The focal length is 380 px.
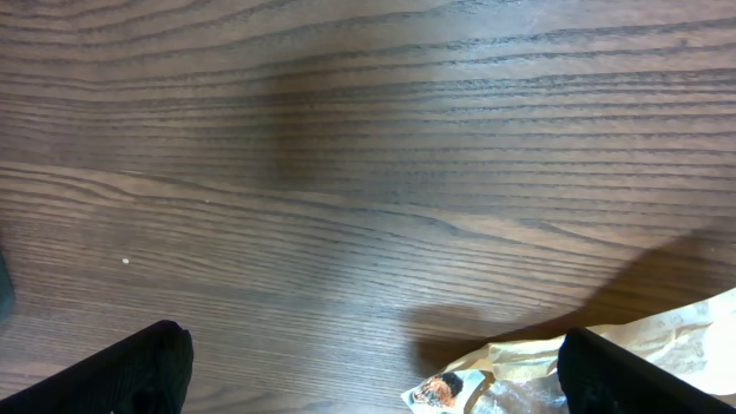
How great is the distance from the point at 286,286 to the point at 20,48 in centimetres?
19.4

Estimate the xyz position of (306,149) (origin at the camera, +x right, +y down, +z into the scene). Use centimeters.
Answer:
(-3.4, -3.2, 21.4)

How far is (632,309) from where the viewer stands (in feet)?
0.782

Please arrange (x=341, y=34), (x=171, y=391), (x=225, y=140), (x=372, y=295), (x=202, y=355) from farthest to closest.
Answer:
1. (x=202, y=355)
2. (x=372, y=295)
3. (x=225, y=140)
4. (x=341, y=34)
5. (x=171, y=391)

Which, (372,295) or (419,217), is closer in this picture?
(419,217)

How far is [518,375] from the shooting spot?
0.232 meters

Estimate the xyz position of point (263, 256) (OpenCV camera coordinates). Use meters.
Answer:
(-0.066, 0.031, 0.242)

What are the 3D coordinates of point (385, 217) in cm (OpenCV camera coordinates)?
(1.0, 0.6, 22.6)

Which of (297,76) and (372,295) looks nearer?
(297,76)

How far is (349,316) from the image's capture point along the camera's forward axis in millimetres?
256

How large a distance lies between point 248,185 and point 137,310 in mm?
130

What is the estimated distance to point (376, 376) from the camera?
0.274 meters

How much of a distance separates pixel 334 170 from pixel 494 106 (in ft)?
0.304

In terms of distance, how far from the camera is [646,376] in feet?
0.220

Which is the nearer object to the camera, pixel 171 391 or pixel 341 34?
pixel 171 391

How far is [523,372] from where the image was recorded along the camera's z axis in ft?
0.760

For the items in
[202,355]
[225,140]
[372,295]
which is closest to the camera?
[225,140]

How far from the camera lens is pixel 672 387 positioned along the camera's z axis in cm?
6.3

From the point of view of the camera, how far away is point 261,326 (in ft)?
0.864

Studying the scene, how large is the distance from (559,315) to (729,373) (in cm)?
8.3

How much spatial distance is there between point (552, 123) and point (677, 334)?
12.1cm

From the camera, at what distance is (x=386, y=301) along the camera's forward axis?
249 millimetres

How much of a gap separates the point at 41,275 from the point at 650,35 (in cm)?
38.7
